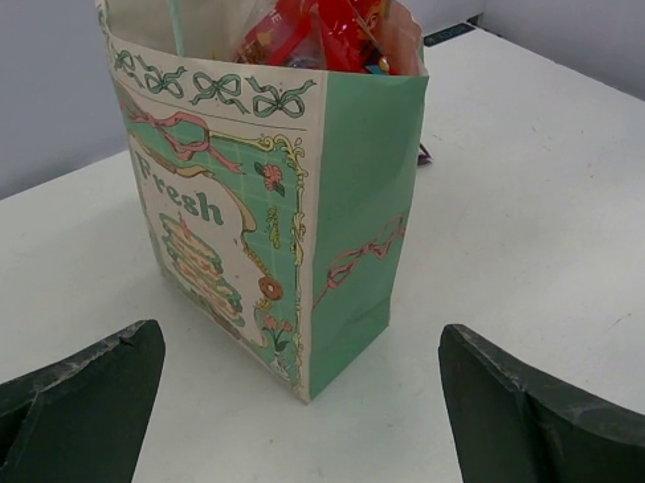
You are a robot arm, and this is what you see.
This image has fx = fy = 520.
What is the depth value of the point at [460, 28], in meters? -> 0.910
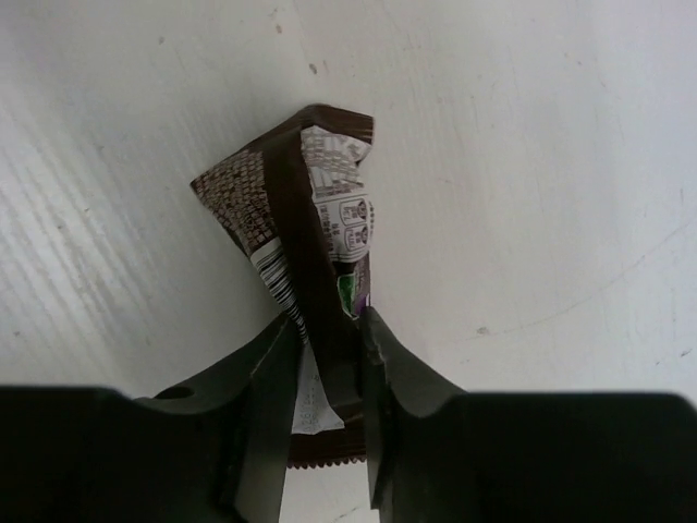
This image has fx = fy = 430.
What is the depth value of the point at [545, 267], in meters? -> 0.182
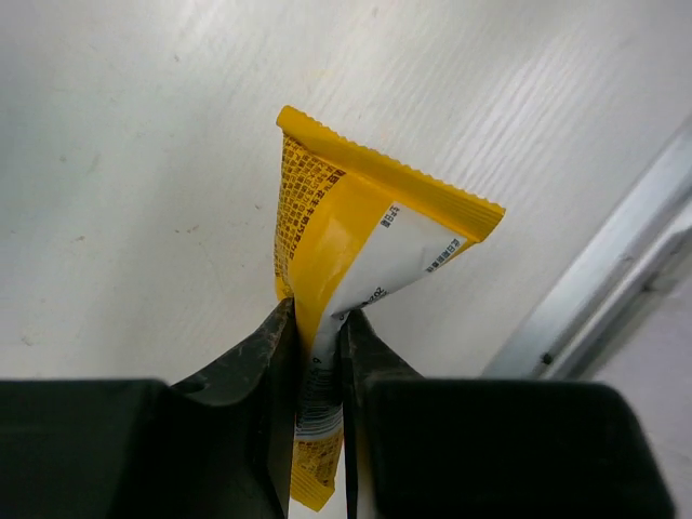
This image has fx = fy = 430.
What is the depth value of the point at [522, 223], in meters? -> 0.189
